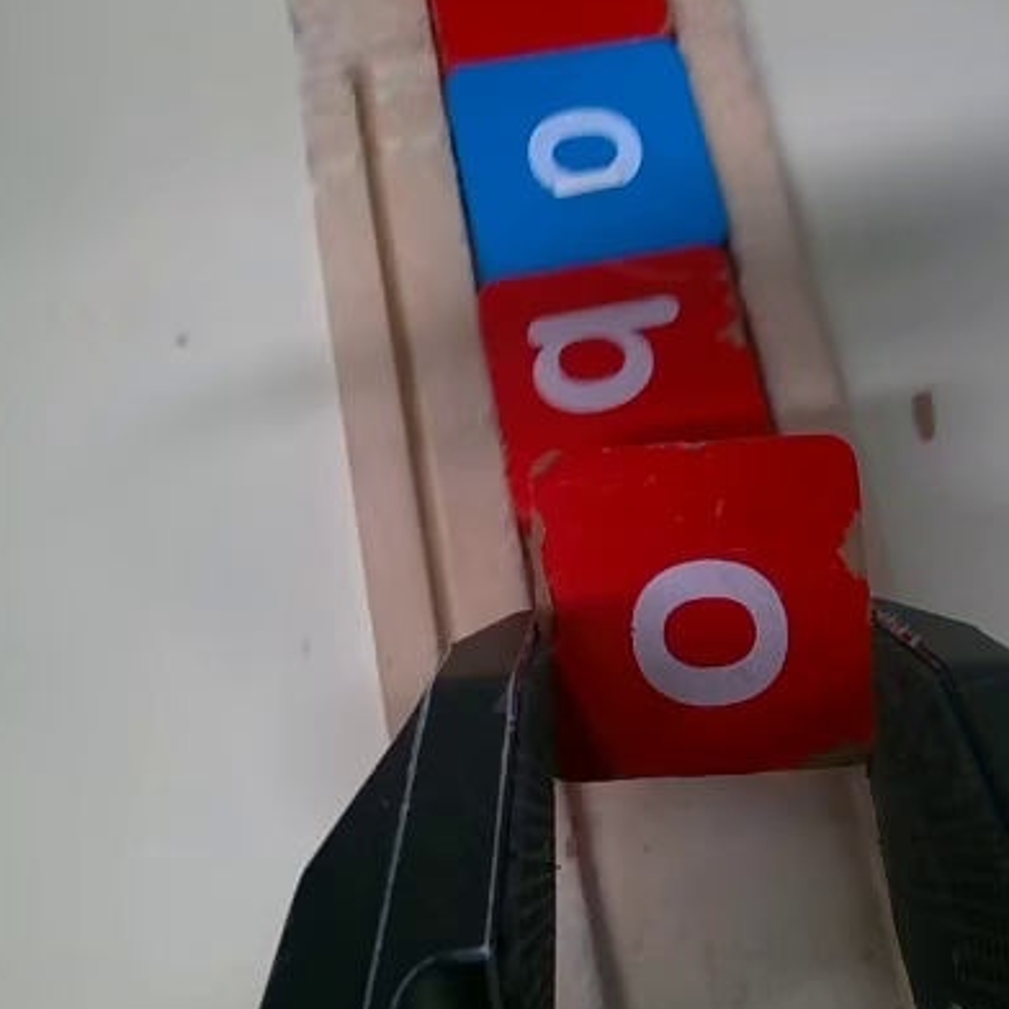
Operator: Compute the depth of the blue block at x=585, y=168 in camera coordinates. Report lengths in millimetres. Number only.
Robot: 131
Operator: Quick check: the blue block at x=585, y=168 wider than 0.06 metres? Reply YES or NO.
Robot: NO
